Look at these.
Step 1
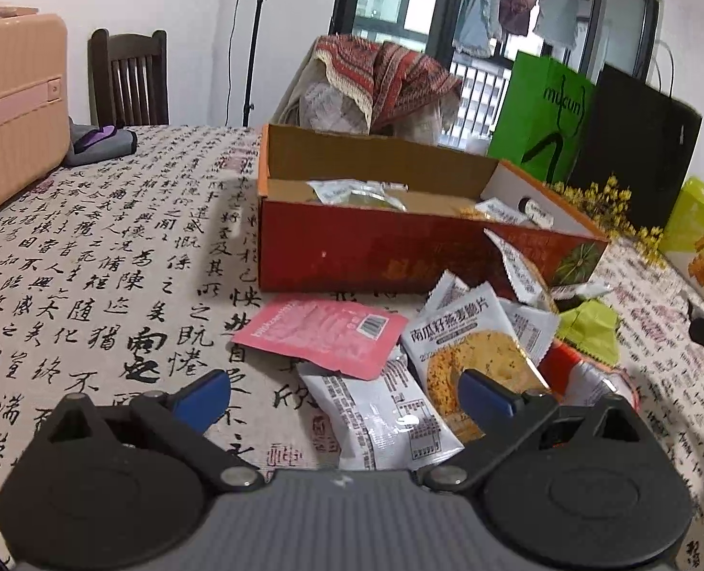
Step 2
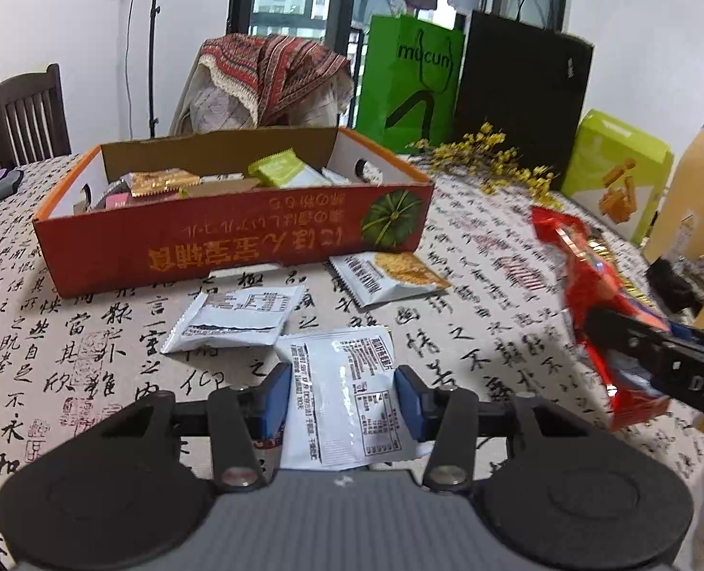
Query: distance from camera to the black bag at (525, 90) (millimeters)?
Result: 547
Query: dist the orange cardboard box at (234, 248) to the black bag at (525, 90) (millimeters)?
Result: 612
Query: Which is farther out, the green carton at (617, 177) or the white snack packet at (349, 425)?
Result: green carton
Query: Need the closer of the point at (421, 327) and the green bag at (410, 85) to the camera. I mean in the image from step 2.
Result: point at (421, 327)
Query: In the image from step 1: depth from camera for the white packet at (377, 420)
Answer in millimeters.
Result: 150
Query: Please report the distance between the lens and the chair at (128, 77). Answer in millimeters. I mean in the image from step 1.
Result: 693
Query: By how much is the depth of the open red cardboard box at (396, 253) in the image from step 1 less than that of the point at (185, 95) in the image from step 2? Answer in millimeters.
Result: 779
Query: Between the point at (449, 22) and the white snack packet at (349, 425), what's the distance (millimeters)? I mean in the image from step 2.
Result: 4208
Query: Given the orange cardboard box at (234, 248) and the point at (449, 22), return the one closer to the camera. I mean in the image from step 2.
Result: orange cardboard box at (234, 248)
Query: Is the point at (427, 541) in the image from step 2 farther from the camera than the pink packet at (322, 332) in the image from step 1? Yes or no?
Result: no
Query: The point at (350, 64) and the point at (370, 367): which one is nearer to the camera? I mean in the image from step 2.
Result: point at (370, 367)
